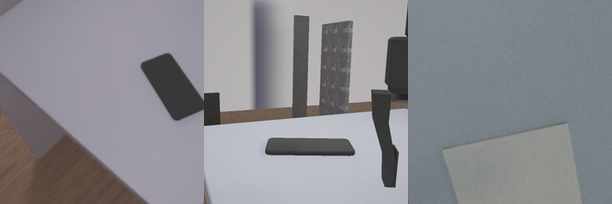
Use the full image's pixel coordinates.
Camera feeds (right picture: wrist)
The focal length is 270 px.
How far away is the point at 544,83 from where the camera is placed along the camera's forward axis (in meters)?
0.12

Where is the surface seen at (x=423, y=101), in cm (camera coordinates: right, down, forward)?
(-4.1, 0.0, 12.3)

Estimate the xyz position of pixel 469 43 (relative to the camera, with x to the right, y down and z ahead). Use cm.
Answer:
(-1.8, -2.6, 11.7)

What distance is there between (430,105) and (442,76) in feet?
0.05

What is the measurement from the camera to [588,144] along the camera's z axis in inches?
5.24

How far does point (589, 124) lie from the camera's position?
13.0 centimetres

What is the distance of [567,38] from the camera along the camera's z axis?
118mm

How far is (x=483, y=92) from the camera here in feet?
0.41

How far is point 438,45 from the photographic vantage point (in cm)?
11.6

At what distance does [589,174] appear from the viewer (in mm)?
138

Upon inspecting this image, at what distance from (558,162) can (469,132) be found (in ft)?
0.15

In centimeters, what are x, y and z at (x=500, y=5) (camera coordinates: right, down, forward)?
(-0.4, -4.1, 11.3)

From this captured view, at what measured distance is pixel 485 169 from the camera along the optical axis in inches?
5.18

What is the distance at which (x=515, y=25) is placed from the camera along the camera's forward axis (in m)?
0.12
